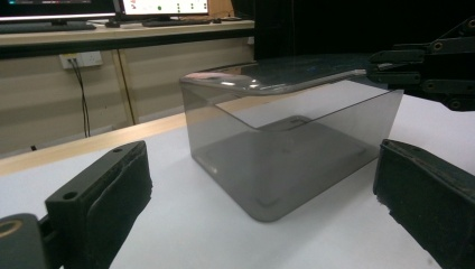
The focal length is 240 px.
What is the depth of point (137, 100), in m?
1.449
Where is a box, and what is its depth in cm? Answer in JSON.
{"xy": [290, 119], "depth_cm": 43.1}
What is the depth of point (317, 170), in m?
0.236
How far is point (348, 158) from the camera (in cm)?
26.6
